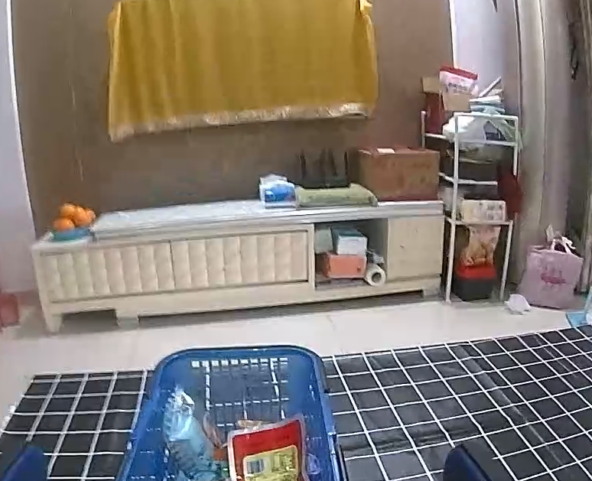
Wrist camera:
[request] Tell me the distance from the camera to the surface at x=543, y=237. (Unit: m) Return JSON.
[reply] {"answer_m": 2.00}
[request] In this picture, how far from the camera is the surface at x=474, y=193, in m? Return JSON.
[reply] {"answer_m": 1.94}
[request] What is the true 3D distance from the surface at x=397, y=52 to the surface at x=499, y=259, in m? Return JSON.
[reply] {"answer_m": 1.07}
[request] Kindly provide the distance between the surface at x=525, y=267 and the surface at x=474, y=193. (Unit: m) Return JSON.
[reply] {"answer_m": 0.43}
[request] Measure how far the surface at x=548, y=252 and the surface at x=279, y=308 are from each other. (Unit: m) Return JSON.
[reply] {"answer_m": 1.23}
